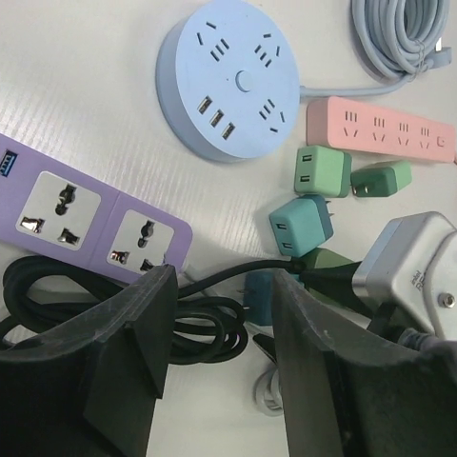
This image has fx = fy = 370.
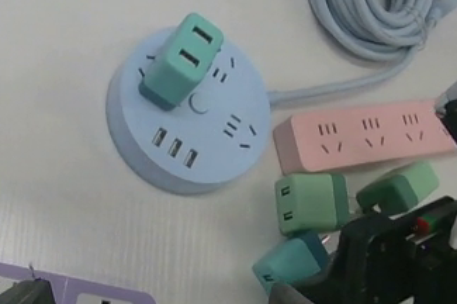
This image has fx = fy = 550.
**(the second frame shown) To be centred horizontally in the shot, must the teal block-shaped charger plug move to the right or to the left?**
left

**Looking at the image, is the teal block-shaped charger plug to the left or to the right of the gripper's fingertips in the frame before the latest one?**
right

